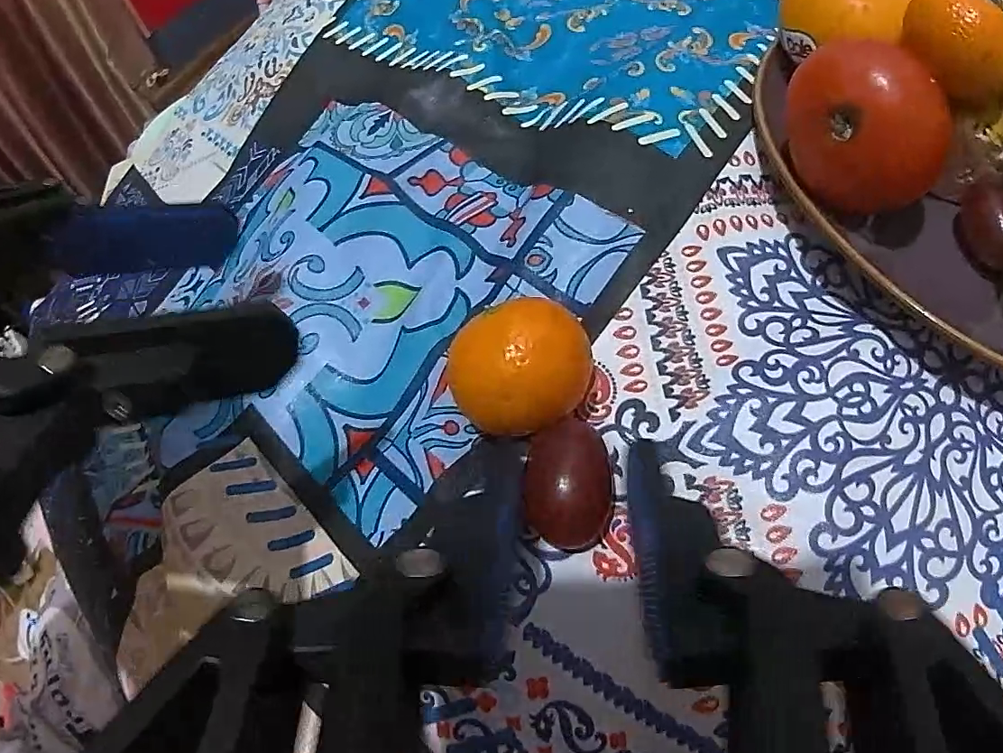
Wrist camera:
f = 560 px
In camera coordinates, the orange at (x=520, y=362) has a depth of 4.6 inches.
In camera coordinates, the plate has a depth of 5.4 inches.
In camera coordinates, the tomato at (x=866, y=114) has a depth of 4.5 inches.
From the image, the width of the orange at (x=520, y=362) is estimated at 1.3 inches.
